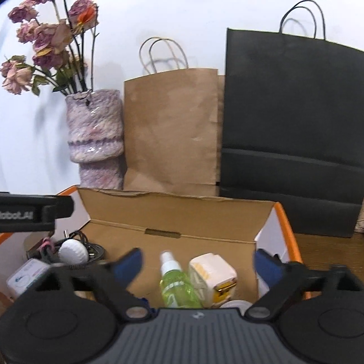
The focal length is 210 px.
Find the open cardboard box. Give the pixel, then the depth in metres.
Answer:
(176, 213), 0.299 metres

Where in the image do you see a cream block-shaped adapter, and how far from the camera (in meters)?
[214, 276], 0.176 meters

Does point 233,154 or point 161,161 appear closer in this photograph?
point 233,154

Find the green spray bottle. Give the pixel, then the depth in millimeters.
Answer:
(176, 285), 178 millimeters

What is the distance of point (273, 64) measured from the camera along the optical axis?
0.817 feet

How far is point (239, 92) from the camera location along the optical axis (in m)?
0.280

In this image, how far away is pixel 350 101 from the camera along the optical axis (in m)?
0.216

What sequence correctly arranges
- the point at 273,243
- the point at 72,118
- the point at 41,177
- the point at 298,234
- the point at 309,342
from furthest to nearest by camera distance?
the point at 41,177
the point at 72,118
the point at 298,234
the point at 273,243
the point at 309,342

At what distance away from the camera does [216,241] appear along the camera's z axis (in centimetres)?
29.2

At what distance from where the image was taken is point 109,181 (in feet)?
1.437

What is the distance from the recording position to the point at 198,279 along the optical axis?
0.184m

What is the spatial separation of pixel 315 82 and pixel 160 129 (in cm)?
27.9

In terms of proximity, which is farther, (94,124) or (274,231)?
(94,124)

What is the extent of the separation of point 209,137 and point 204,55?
0.599 feet

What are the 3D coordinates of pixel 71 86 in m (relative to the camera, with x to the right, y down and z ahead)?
(-0.236, -0.207, 0.367)

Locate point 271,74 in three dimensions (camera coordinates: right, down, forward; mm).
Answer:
(125, -161, 255)

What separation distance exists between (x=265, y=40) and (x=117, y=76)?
0.344 meters

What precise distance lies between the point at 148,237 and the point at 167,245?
0.037 metres

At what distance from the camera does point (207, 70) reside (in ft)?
1.104

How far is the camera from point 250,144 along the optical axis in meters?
0.296

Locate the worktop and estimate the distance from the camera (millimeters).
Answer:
(338, 251), 242 millimeters
